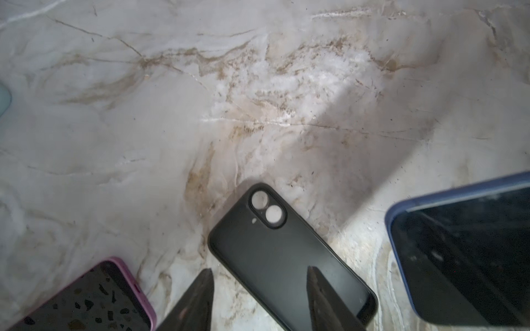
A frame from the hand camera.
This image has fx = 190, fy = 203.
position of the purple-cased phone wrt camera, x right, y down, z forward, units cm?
[-13.6, 9.4, 15.1]
